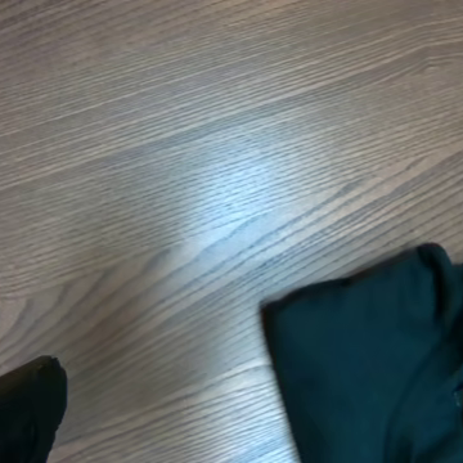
Going 0.2 m along the direction the fingers point: short of the black fabric seen at (382,336) still? True or false? True
Should you shift left or right to be lined up with the black fabric seen at (382,336)? right
